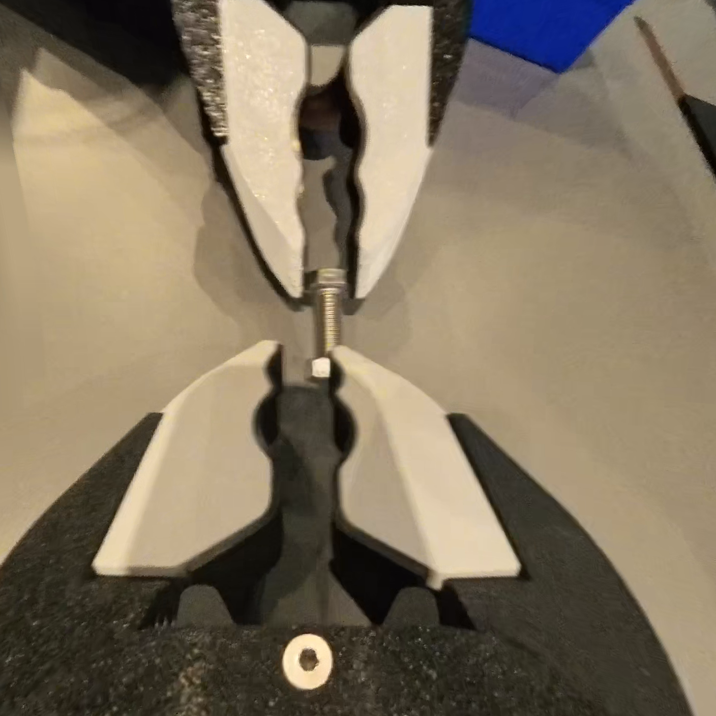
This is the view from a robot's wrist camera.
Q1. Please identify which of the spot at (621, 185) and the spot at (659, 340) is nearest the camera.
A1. The spot at (659, 340).

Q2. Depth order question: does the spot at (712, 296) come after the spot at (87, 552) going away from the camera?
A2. Yes.

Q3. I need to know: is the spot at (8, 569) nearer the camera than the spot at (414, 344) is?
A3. Yes.

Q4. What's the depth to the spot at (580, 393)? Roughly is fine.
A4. ~22 cm.

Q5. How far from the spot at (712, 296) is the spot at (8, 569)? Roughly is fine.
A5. ~39 cm.

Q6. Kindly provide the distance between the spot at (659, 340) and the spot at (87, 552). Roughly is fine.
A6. ~30 cm.

